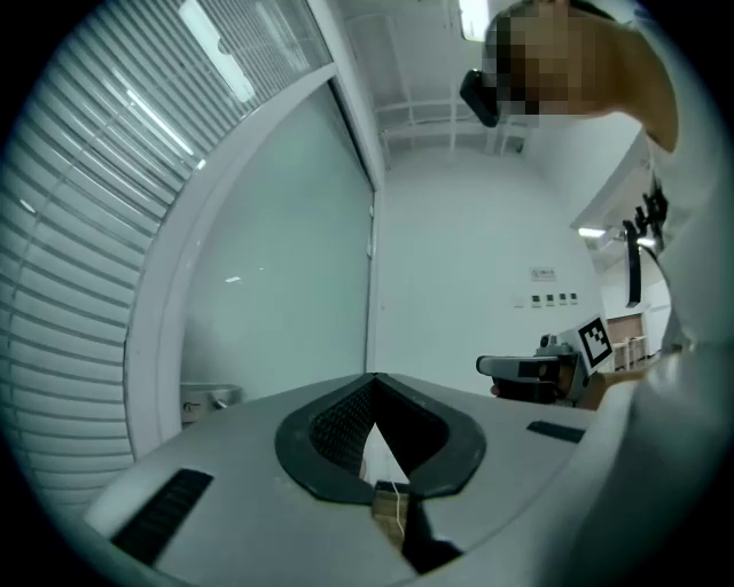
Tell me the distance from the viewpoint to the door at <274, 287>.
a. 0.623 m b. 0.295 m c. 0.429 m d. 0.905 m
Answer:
c
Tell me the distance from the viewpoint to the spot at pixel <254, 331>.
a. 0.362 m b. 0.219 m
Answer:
a
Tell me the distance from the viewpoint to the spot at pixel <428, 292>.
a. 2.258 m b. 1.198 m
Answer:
b
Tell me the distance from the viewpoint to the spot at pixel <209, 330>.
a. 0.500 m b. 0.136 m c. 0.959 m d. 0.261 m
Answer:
d
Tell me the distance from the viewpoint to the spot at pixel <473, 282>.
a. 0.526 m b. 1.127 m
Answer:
b
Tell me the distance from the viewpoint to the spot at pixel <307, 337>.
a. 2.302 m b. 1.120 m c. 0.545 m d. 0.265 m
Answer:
c
